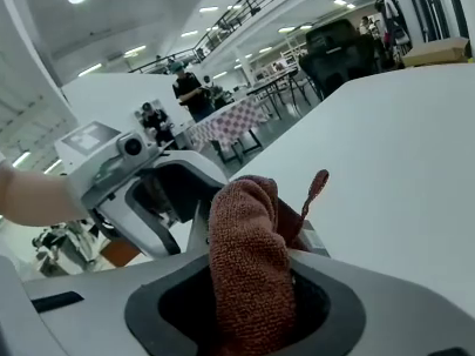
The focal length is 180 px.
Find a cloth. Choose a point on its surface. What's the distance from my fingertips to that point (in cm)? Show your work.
Where the fingertips would meet: pixel (237, 241), depth ≈ 10.7 cm
Cloth: pixel (242, 116), depth ≈ 203.4 cm
Ahead = object depth - fingertip depth = 203.4 - 10.7 = 192.7 cm
Right of the fingertips ≈ -6.2 cm
Down from the fingertips ≈ -52.4 cm
Total distance = √(ahead² + right² + down²) = √(192.7² + (-6.2)² + (-52.4)²) = 199.8 cm
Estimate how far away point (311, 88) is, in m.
3.281
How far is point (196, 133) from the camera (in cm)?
220.8
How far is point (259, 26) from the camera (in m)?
4.213
